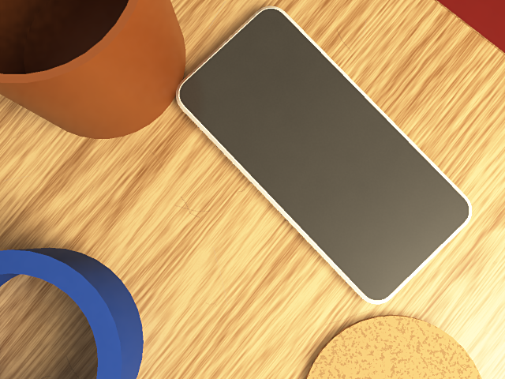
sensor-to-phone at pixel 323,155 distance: 29.2 cm
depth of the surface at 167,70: 26.7 cm
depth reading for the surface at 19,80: 19.2 cm
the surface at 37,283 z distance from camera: 29.6 cm
